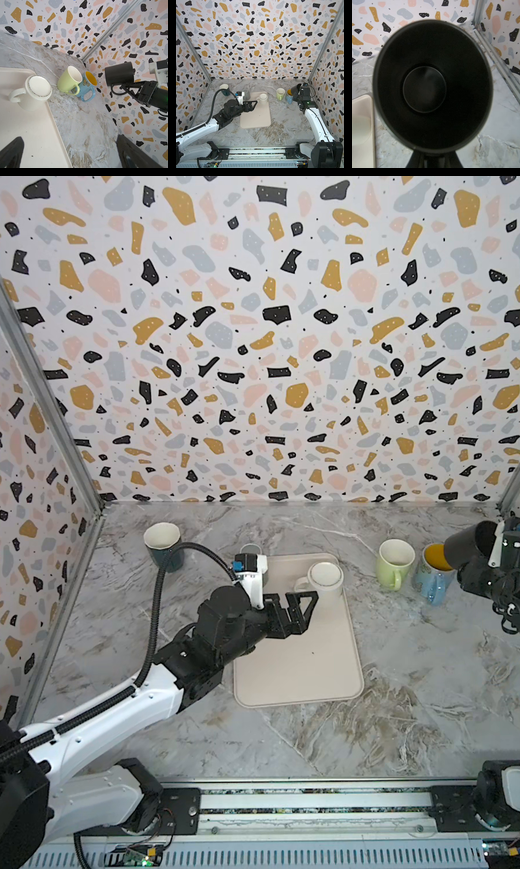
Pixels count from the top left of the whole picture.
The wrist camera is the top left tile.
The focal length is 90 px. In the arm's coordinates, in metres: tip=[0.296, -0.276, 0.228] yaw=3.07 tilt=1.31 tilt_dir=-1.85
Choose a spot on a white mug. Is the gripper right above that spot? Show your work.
White mug: at (37, 93)
Where the gripper would land: (13, 165)
Gap right in the image ≈ -0.017 m, after correcting for the viewing angle (in raw pixels, the point is right of the landing spot)
Gap up in the image ≈ 0.137 m
Image right, in the arm's axes = (cos(yaw), sin(yaw)) = (cos(3.07), sin(3.07)) = (-0.997, 0.072)
Image up, in the arm's axes = (-sin(yaw), cos(yaw)) = (-0.072, -0.997)
Move = gap right * image right + gap up * image up = -0.017 * (-0.997, 0.072) + 0.137 * (-0.072, -0.997) = (0.007, -0.138) m
New position = tip + move = (0.296, -0.276) + (0.007, -0.138) = (0.303, -0.414) m
Distance to move = sqrt(0.007^2 + (-0.138)^2) = 0.138 m
Lined up (within 0.02 m)? 0.138 >= 0.02, so no
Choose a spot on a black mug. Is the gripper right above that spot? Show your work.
Black mug: at (118, 75)
Where the gripper would land: (13, 165)
Gap right in the image ≈ 0.218 m
Gap up in the image ≈ 0.245 m
Image right, in the arm's axes = (cos(yaw), sin(yaw)) = (cos(3.07), sin(3.07)) = (-0.997, 0.072)
Image up, in the arm's axes = (-sin(yaw), cos(yaw)) = (-0.072, -0.997)
Move = gap right * image right + gap up * image up = 0.218 * (-0.997, 0.072) + 0.245 * (-0.072, -0.997) = (-0.235, -0.229) m
New position = tip + move = (0.296, -0.276) + (-0.235, -0.229) = (0.061, -0.505) m
Distance to move = sqrt((-0.235)^2 + (-0.229)^2) = 0.328 m
Lined up (within 0.02 m)? 0.328 >= 0.02, so no
